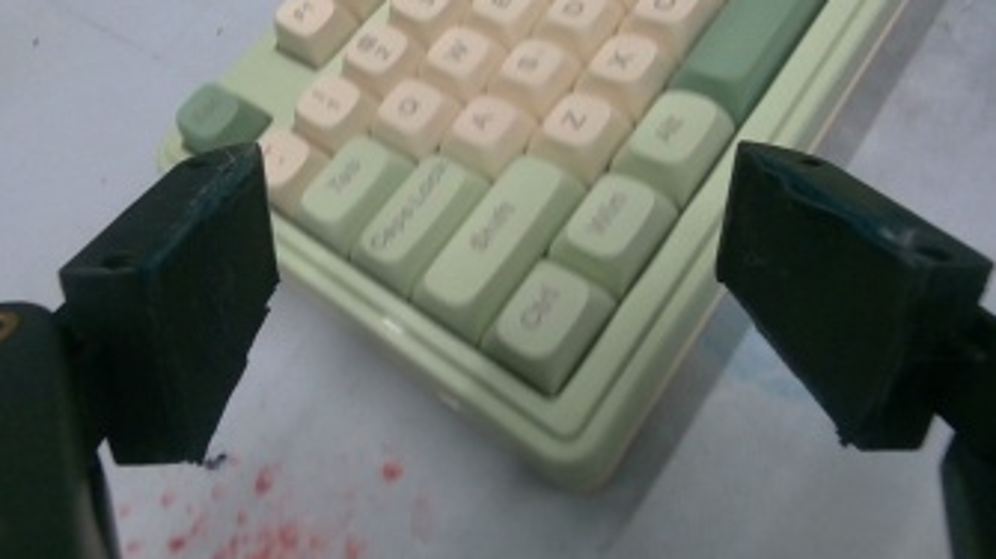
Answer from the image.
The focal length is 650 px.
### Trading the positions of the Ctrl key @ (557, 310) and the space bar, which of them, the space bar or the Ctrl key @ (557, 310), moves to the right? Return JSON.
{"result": "the Ctrl key"}

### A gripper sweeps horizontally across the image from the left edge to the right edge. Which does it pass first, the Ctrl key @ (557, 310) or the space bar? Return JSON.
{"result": "the Ctrl key"}

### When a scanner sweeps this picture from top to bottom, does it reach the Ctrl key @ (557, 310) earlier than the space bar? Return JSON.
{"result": "no"}

